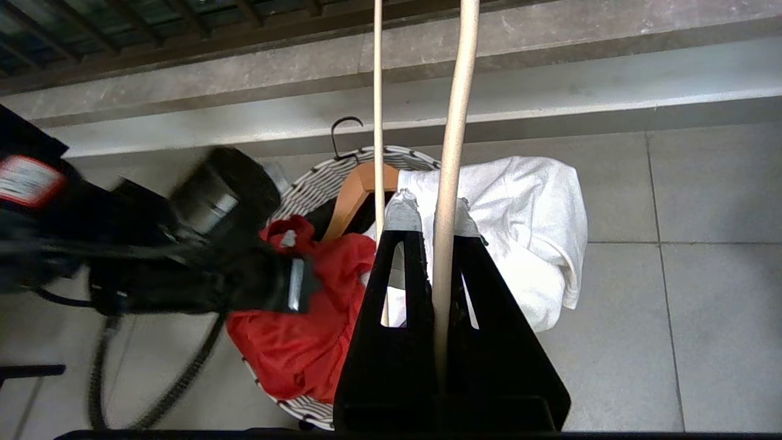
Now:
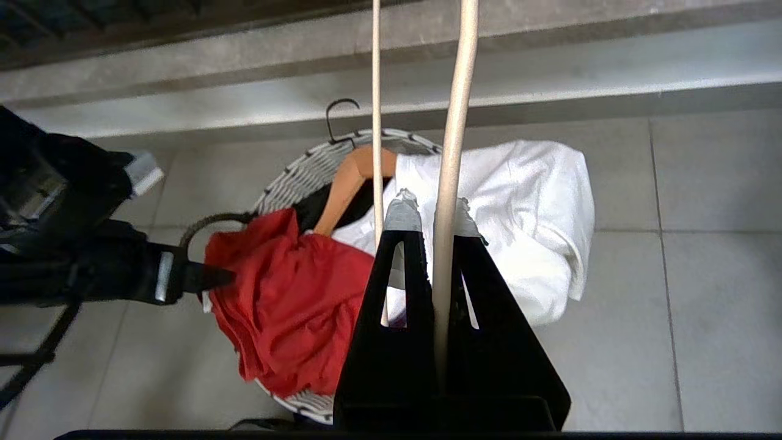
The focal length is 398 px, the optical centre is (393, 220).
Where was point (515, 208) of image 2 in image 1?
[510, 221]
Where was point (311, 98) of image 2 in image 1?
[316, 116]
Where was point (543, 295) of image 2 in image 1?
[538, 303]
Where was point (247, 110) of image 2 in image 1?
[255, 127]
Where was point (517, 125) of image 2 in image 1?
[517, 140]
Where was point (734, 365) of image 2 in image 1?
[735, 376]
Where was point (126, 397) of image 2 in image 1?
[134, 409]
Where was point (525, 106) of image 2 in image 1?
[525, 121]
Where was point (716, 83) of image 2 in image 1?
[710, 98]
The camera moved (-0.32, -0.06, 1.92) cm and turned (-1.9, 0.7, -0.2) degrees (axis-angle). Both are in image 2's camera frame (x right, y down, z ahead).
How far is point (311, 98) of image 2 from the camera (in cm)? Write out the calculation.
In image 1: (316, 116)
Lens distortion: small
Without the rotation = (316, 116) rotated by (1.9, -0.7, 0.2) degrees = (311, 101)
Parallax in y = 101 − 98 = 3 px, too small to triangulate
Depth ≈ 91.3 cm
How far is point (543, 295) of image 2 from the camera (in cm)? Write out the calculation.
In image 1: (538, 303)
Lens distortion: small
Without the rotation = (538, 303) rotated by (1.9, -0.7, 0.2) degrees = (531, 289)
Parallax in x = 531 − 543 = -12 px
Pixels from centre = 531 − 393 = 138 px
Depth = (focal length × move right − pixels from centre × move ahead) / parallax = (398 × (-0.32) − 138 × 1.92) / (-12) = (-127.36 − 264.96) / (-12) = -392.32 / (-12) = 32.7 cm
